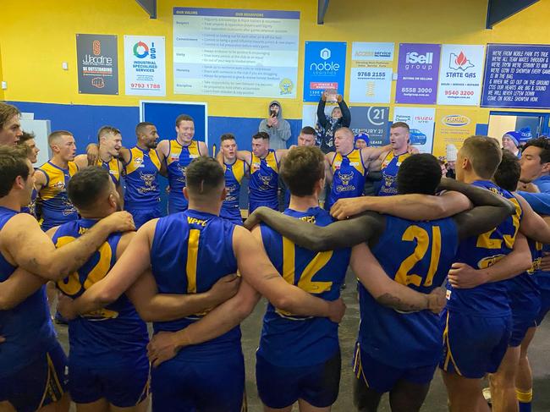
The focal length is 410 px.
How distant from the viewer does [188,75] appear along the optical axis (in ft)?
23.6

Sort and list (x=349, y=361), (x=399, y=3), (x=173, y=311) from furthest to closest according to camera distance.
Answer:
(x=399, y=3) → (x=349, y=361) → (x=173, y=311)

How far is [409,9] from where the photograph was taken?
23.1 feet

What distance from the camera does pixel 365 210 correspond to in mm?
1835

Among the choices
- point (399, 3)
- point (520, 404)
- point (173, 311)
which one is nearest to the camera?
point (173, 311)

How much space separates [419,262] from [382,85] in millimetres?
6001

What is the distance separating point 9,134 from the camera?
301cm

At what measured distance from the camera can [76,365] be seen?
1.81 m

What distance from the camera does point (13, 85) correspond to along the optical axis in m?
7.37

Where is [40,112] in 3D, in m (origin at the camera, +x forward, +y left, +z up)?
(7.36, 4.27, 1.71)

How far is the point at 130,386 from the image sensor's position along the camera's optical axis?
1849 millimetres

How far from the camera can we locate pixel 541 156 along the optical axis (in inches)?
109

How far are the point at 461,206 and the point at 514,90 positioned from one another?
6575mm

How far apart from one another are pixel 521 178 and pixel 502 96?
206 inches

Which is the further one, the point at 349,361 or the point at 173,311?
the point at 349,361

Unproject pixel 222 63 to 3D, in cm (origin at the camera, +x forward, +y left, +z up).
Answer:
(715, 92, 252)

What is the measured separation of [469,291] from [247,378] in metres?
1.82

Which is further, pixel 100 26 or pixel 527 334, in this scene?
pixel 100 26

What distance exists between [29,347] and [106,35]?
6.67 meters

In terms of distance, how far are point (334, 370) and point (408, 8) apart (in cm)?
697

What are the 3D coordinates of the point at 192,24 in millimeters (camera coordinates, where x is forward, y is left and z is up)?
(7059, 1438, 3156)

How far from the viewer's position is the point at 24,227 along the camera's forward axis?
1.72 m

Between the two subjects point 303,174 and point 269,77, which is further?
point 269,77
